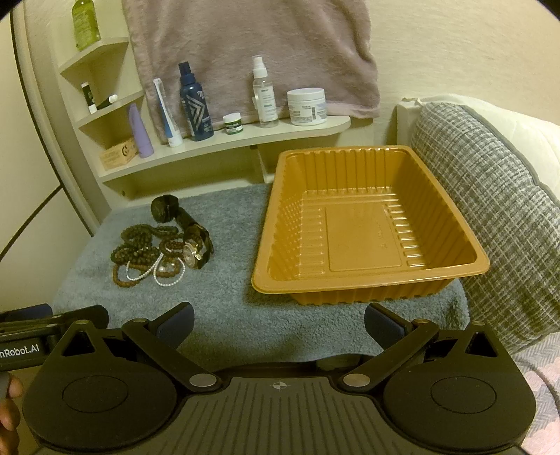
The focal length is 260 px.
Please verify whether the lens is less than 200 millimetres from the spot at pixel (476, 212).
No.
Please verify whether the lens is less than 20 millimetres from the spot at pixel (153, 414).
No.
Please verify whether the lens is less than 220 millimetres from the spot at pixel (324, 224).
No.
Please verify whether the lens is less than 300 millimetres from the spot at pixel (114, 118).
No.
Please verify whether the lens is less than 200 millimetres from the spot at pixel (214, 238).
No.
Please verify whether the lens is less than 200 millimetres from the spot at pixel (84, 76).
No.
